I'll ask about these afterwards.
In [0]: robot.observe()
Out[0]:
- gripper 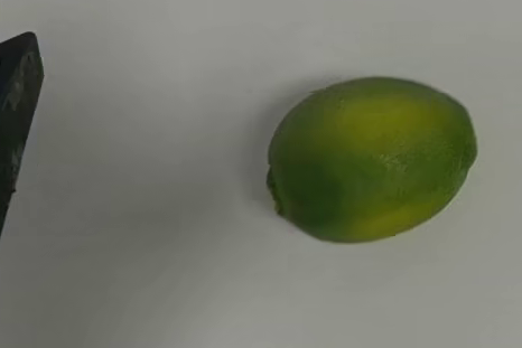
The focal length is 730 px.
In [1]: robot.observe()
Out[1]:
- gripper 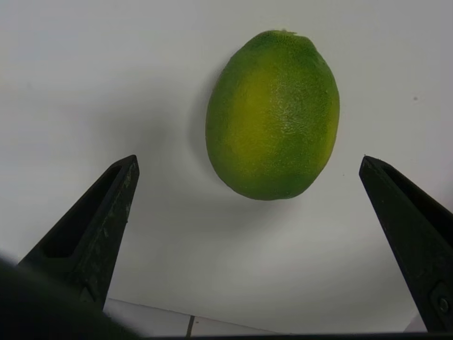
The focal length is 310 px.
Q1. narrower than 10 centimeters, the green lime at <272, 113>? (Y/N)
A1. Y.

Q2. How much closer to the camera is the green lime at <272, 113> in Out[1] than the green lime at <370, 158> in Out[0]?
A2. 14.1 centimeters.

